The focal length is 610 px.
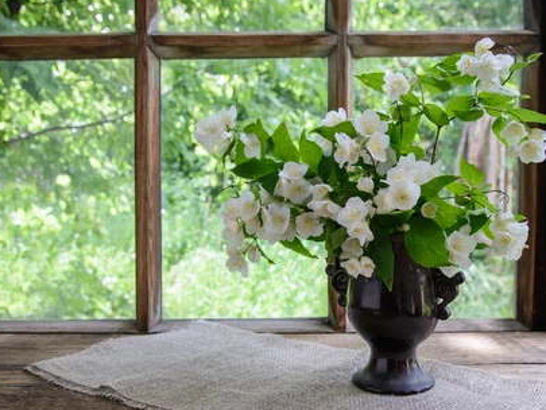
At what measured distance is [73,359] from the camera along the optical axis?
51.0 inches

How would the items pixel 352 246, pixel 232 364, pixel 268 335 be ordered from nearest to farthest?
pixel 352 246
pixel 232 364
pixel 268 335

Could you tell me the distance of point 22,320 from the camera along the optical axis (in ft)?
5.55

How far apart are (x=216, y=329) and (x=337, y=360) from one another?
0.37m

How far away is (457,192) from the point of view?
3.29 ft

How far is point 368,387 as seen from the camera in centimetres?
105

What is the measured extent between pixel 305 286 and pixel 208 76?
66 cm

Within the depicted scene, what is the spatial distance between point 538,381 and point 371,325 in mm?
369

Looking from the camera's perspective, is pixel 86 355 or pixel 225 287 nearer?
pixel 86 355

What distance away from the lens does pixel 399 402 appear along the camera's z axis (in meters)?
0.99

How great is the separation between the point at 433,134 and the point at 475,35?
2.42 feet

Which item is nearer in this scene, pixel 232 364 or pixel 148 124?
pixel 232 364

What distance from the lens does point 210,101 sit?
1.79 metres

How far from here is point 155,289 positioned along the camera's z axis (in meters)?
1.58

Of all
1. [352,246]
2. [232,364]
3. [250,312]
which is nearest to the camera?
[352,246]

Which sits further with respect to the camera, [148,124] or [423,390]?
[148,124]

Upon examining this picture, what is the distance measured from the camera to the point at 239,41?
5.07ft

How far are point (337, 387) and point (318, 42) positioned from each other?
86cm

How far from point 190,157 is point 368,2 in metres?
0.67

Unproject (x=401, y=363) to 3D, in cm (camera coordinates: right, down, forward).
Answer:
(22, 28, 105)

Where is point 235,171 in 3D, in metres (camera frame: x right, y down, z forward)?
(-0.06, -0.05, 0.97)

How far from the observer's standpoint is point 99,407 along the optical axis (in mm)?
1042

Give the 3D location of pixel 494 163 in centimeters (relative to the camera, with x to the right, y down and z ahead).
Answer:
(81, -15, 222)
